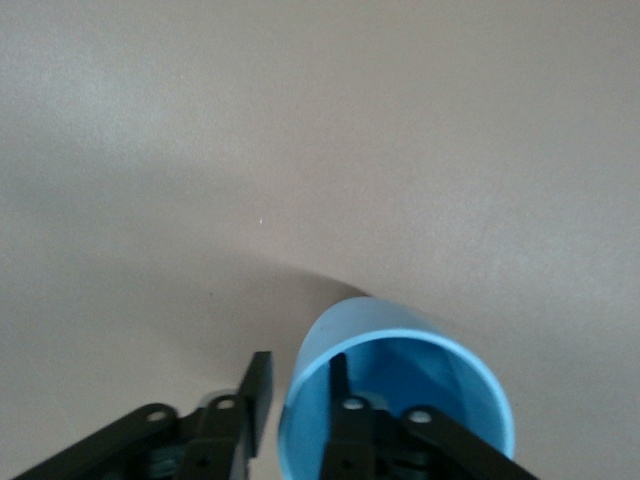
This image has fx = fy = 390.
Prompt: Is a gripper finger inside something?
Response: Yes, one finger is

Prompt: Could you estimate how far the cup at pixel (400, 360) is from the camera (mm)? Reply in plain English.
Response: Looks like 210 millimetres.

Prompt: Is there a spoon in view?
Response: No

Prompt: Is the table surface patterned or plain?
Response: Plain

